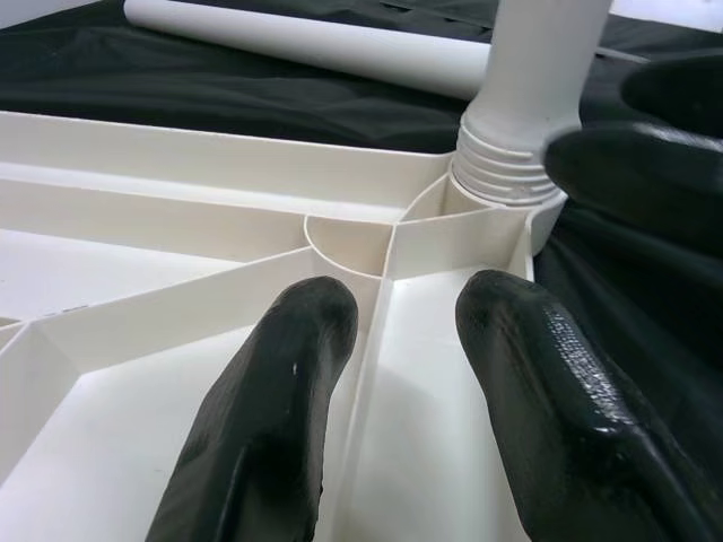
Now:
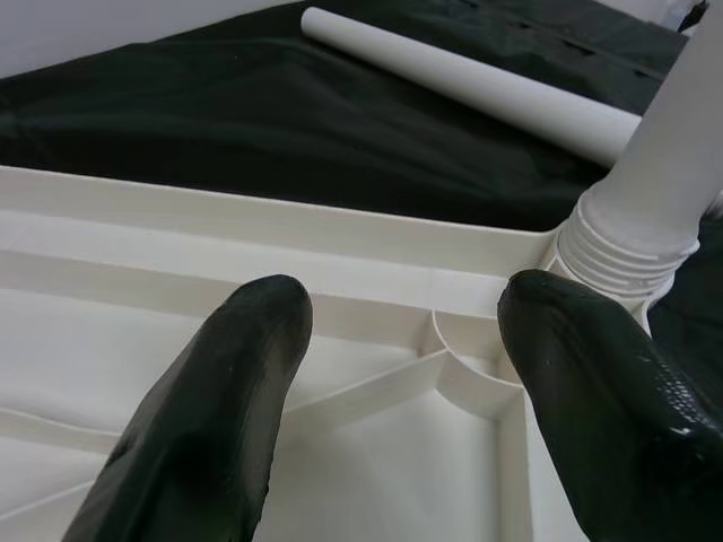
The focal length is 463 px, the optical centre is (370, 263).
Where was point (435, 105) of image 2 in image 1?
[257, 61]
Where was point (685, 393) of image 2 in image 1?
on the gripper
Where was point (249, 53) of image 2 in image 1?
[69, 40]
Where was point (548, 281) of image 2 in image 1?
on the gripper
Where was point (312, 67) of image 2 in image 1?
[136, 44]
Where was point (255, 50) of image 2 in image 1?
[77, 37]
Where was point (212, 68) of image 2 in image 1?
[27, 52]
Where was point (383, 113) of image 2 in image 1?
[204, 71]
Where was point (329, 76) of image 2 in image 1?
[152, 49]
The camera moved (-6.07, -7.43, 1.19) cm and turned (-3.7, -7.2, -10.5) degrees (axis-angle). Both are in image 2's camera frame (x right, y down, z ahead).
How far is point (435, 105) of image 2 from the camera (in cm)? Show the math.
In image 1: (257, 61)
Lens distortion: small
With the camera's turn undone = (257, 61) rotated by (3.7, 7.2, 10.5) degrees = (356, 16)
Parallax in y = 16 - 105 = -89 px
Pixels from centre = 16 - 263 = -247 px
Depth = (focal length * move down - pixels from centre * move ahead) / parallax = (463 * (-7.43) - (-247) * 1.19) / (-89) = (-3440.09 - (-293.93)) / (-89) = -3146.16 / (-89) = 35.4 cm
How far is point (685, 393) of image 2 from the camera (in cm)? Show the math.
In image 1: it moves with the camera, so can't triangulate
Depth by eye ≈ 5.8 cm
